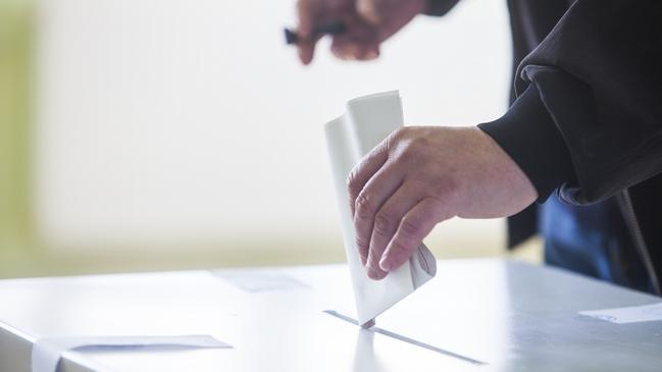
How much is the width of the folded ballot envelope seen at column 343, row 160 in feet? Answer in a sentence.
From the image, the width of the folded ballot envelope seen at column 343, row 160 is estimated at 0.3 ft.
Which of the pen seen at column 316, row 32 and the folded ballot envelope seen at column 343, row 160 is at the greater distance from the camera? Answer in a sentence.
From the camera's viewpoint, the farther of the pen seen at column 316, row 32 and the folded ballot envelope seen at column 343, row 160 is the pen.
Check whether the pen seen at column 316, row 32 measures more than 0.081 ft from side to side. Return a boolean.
False
